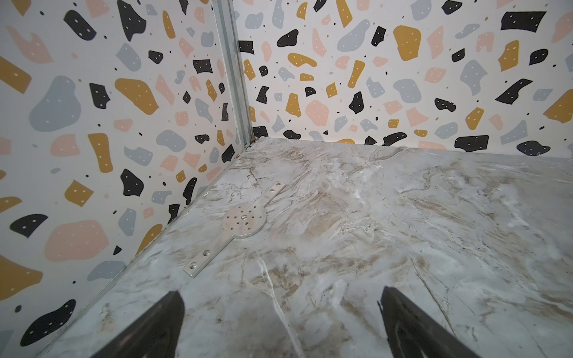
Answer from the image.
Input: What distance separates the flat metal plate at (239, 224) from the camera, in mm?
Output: 291 millimeters
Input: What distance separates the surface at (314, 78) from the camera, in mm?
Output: 458 millimeters
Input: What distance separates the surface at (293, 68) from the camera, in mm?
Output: 461 millimeters
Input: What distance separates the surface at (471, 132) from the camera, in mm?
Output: 418 millimeters
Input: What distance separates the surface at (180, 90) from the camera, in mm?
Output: 374 millimeters
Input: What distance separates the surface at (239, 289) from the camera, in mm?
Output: 222 millimeters
